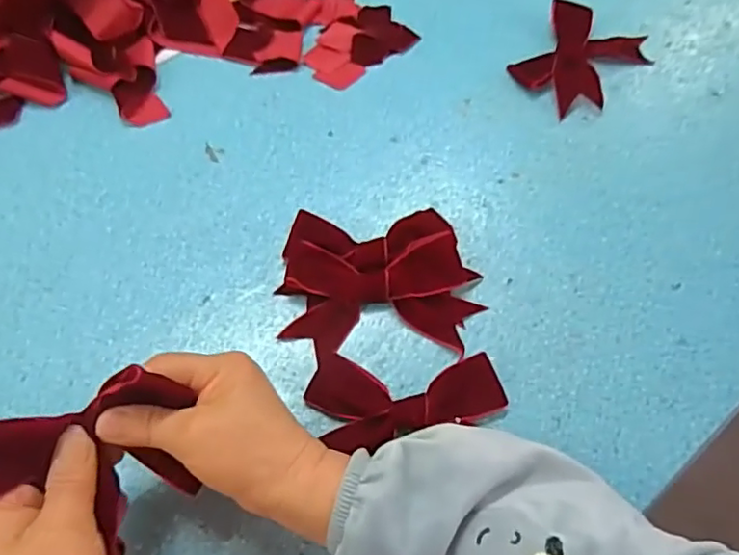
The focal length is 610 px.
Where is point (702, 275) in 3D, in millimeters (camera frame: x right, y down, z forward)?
(252, -2, 457)

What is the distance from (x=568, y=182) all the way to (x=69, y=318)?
398 mm

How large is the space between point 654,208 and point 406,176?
0.200 m

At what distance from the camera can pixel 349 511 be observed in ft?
0.990

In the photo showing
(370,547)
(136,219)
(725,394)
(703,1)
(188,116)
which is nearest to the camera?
(370,547)

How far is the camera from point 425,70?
0.559m

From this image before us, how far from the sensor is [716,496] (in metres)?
1.208

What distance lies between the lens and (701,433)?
398 mm

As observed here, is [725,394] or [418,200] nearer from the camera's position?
[725,394]

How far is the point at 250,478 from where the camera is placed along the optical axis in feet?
1.012

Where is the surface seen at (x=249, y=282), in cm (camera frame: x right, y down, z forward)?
(-9.0, 0.4, 45.4)

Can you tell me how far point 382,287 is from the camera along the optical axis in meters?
0.444

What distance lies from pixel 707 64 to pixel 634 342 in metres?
0.305

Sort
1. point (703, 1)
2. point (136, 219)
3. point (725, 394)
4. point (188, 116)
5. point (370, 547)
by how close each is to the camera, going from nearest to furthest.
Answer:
point (370, 547), point (725, 394), point (136, 219), point (188, 116), point (703, 1)

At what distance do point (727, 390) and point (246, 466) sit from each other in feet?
1.068

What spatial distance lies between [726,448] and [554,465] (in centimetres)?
108.9

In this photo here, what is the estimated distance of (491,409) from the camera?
402mm

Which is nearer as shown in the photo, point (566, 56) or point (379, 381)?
point (379, 381)

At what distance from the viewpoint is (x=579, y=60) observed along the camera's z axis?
534 mm

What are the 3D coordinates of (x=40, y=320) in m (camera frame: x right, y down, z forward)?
(-0.235, 0.031, 0.438)

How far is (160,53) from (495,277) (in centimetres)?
37.0

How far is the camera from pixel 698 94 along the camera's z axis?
1.789 feet

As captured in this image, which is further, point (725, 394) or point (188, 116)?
point (188, 116)
